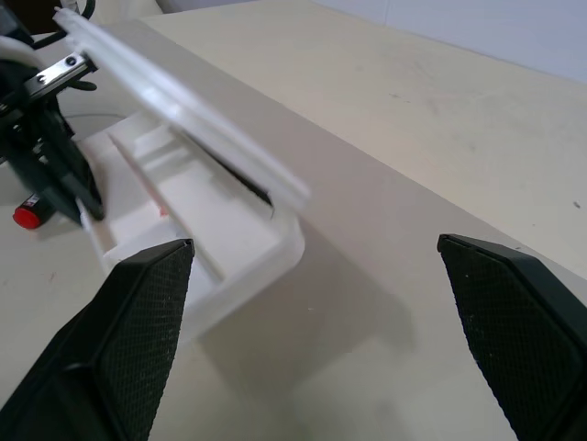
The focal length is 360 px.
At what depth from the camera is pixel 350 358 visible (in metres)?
0.19

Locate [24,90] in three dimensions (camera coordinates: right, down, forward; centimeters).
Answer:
(-15.5, -7.6, 20.9)

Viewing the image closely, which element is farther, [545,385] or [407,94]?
[407,94]

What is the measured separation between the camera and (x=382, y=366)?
0.18m

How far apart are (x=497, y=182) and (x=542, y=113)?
167 mm

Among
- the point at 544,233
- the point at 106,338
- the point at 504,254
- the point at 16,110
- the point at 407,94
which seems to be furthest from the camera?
the point at 407,94

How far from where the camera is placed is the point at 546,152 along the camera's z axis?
0.34 metres

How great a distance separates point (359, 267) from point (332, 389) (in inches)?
3.06

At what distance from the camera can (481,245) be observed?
0.288 ft

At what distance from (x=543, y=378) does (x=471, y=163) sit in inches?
11.96

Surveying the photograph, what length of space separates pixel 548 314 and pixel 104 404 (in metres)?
0.08

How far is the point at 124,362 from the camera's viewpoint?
6.2 cm

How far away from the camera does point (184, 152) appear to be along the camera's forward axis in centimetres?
30.4

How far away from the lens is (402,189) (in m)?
0.30

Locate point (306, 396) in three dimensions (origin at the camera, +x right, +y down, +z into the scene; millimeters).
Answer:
(9, 86, 175)

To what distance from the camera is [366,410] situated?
0.558 feet

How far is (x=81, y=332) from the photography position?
0.06m

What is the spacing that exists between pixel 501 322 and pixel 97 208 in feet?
0.83

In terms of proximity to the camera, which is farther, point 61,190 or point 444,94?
point 444,94

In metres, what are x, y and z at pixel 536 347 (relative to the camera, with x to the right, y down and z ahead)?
(0.045, 0.023, 0.064)

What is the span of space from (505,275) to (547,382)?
0.068 feet

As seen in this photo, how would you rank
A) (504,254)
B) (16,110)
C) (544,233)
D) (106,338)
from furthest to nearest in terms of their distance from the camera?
(544,233), (16,110), (504,254), (106,338)

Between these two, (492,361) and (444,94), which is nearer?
(492,361)
